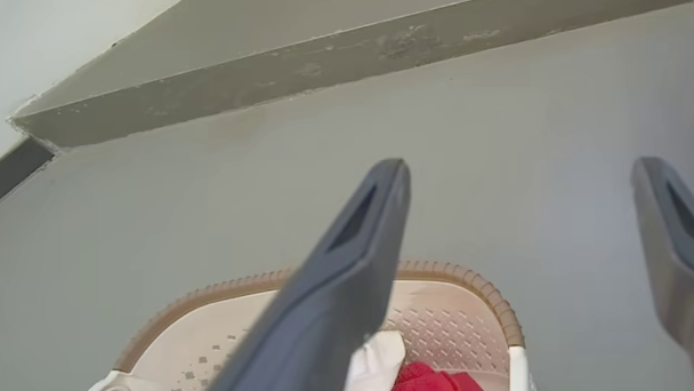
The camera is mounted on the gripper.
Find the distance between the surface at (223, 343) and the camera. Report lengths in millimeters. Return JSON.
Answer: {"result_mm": 417}
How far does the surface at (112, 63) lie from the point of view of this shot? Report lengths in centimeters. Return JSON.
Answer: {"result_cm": 84.4}
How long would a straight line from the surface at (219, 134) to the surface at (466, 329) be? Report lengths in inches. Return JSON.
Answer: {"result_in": 19.6}
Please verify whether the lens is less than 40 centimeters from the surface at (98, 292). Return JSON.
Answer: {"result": false}
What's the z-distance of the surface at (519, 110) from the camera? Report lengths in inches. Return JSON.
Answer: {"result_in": 21.3}
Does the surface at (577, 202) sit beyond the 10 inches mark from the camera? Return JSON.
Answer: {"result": true}
